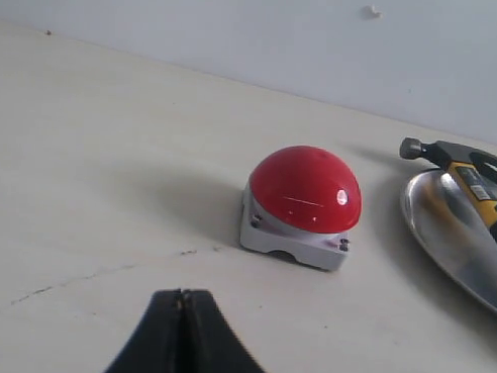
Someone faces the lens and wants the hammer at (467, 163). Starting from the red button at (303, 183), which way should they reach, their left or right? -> left
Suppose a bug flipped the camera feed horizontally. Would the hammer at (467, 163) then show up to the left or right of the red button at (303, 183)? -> left
